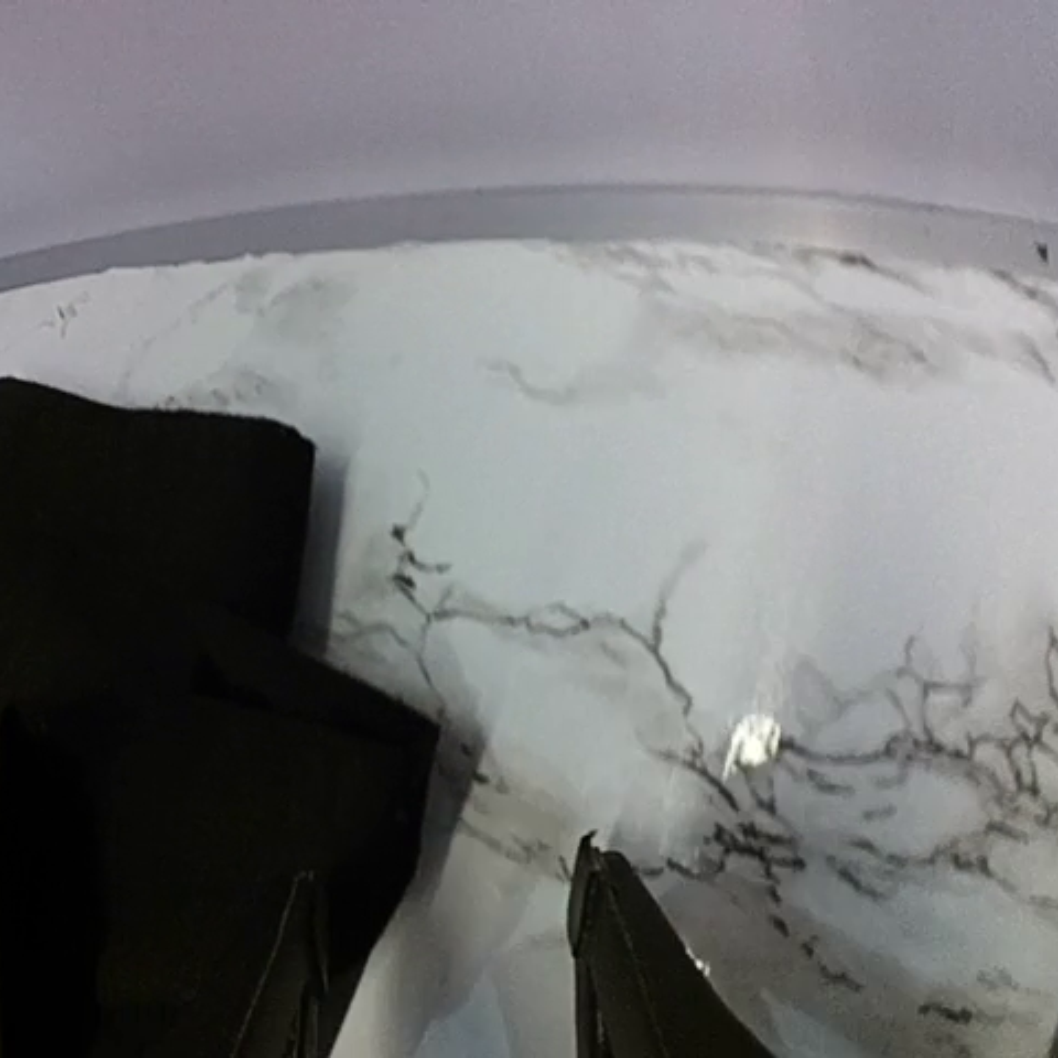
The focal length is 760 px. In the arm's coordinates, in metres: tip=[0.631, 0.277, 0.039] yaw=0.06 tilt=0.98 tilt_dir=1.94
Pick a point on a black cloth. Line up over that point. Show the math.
Black cloth: pixel (78, 816)
Going straight down, the gripper lands at: (485, 902)
Error right in the image ≈ -0.081 m
Error up in the image ≈ 0.013 m
Image right, in the arm's axes = (cos(yaw), sin(yaw)) = (cos(0.06), sin(0.06)) = (0.998, 0.060)
Image up, in the arm's axes = (-sin(yaw), cos(yaw)) = (-0.060, 0.998)
Move = error right * image right + error up * image up = -0.081 * (0.998, 0.060) + 0.013 * (-0.060, 0.998) = (-0.082, 0.008) m
Target = tip + move = (0.631, 0.277) + (-0.082, 0.008) = (0.549, 0.285) m
Length of the move = sqrt((-0.082)^2 + 0.008^2) = 0.082 m
Lined up before the move (within 0.02 m)? 0.082 >= 0.02, so no
